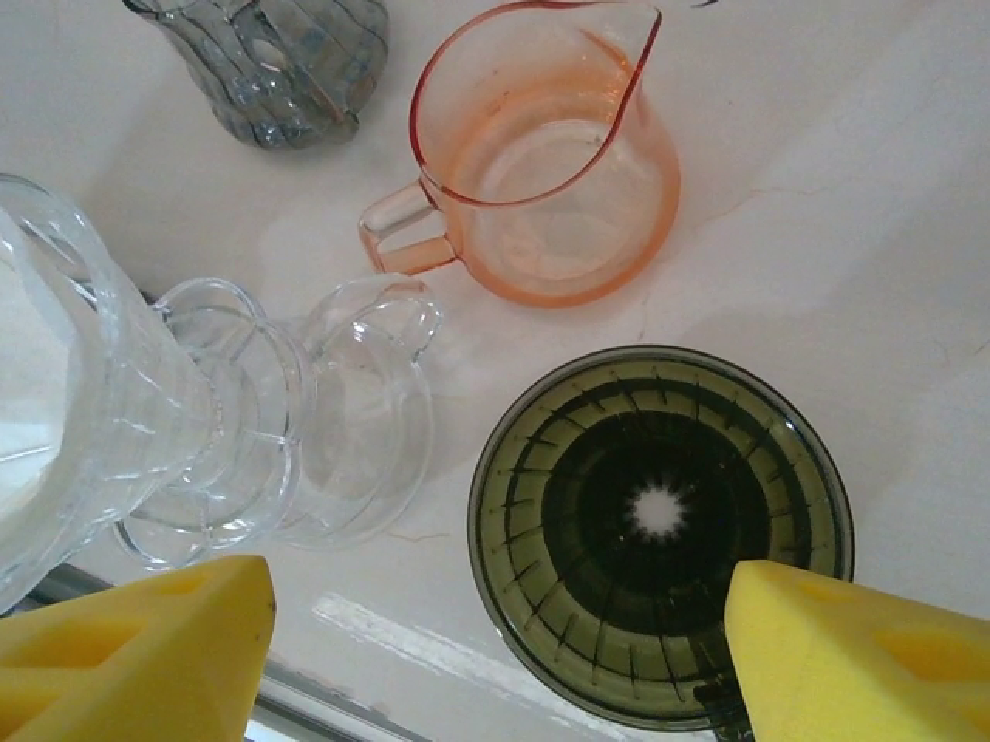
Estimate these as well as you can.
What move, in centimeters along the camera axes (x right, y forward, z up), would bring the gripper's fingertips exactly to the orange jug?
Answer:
2.2, 19.3, 12.8
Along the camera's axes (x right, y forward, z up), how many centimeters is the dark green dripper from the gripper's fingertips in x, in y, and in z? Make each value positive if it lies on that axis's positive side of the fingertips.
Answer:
6.7, 15.1, -2.9
